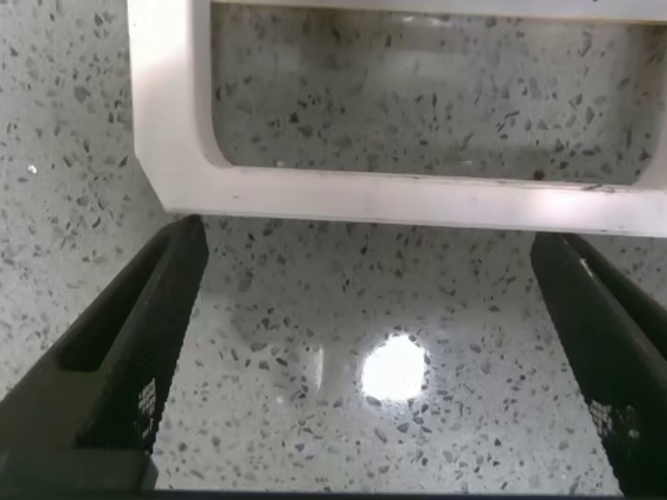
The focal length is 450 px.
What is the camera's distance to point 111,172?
14.1 centimetres

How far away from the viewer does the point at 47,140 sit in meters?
0.139

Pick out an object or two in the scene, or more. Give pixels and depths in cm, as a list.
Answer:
- white loop handle [435,111]: 13.6 cm

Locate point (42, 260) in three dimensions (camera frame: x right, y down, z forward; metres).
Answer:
(-0.095, 0.003, 0.146)

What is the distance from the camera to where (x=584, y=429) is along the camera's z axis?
154 millimetres

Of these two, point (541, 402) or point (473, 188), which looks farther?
point (541, 402)

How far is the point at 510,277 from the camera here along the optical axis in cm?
14.5

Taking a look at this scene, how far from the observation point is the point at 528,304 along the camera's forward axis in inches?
5.76

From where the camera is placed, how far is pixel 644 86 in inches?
5.28

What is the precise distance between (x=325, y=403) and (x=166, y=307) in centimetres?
7.8

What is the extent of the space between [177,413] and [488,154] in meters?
0.134

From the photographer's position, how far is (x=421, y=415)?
0.505 feet

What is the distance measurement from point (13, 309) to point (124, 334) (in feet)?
0.318

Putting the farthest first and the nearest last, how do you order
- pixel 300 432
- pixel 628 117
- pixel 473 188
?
pixel 300 432
pixel 628 117
pixel 473 188

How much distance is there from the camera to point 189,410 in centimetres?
15.5

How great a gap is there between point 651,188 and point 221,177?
10.9 cm

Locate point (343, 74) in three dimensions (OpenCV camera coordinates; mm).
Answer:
(3, -52, 135)

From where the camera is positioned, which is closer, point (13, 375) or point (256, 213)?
point (256, 213)
